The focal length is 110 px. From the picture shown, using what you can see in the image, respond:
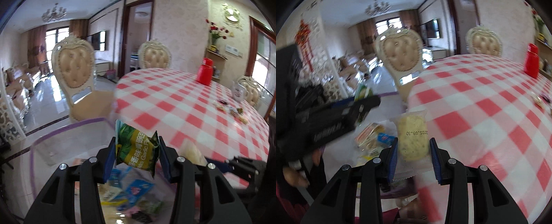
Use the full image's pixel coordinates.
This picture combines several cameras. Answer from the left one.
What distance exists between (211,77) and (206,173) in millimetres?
933

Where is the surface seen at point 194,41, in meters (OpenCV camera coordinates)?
(0.820, -1.041, 1.114)

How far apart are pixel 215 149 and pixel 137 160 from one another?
0.237 meters

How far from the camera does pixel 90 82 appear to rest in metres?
1.008

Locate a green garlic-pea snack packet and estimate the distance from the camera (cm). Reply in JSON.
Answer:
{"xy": [136, 150], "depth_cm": 10.4}

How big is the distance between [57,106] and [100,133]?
1913 mm

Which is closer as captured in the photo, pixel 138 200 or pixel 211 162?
pixel 211 162

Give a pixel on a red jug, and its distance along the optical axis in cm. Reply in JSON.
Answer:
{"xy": [205, 73], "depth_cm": 69.8}

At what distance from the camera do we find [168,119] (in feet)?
0.981

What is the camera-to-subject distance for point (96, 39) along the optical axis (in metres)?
2.941

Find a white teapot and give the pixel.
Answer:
[239, 91]

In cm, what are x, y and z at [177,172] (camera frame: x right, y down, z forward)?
(2.9, 4.4, 6.6)

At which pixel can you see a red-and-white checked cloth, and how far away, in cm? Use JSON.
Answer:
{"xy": [189, 106], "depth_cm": 38.2}

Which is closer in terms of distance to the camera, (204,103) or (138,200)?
(138,200)

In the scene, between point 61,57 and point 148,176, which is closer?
point 148,176

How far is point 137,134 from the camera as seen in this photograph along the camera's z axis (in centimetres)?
10.7

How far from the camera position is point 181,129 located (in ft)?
0.880

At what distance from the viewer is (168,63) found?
142.5cm

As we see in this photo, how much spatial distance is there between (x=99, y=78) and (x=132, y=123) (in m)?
3.057

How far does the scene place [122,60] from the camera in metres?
2.534

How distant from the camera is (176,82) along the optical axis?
2.063ft
